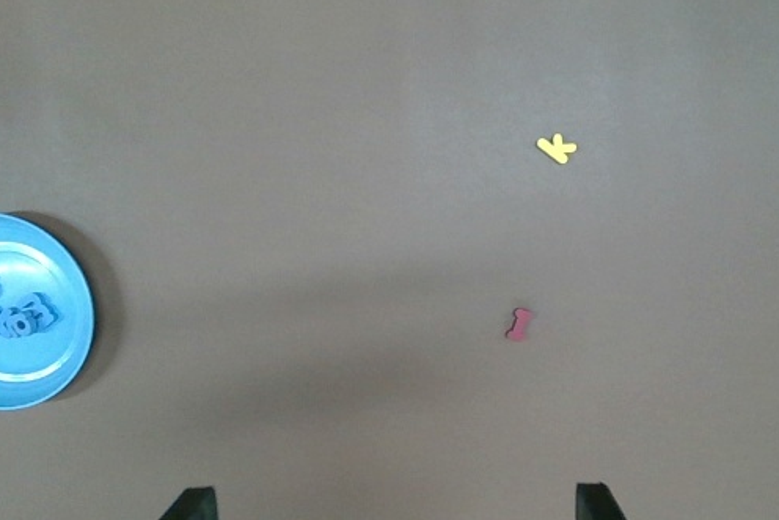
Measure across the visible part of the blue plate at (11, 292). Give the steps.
Real size ≈ 19.3 cm
Edges: (13, 217), (13, 407)
Apparent size = 407 - 217 = 190 px
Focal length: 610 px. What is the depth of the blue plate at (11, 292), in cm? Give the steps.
Depth = focal length · real size / apparent size = 610 · 19.3 / 190 = 62.0 cm
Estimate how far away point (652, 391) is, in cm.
61.3
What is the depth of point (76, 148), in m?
0.597
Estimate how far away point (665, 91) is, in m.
0.575
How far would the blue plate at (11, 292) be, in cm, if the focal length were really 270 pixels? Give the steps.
Depth = focal length · real size / apparent size = 270 · 19.3 / 190 = 27.4 cm
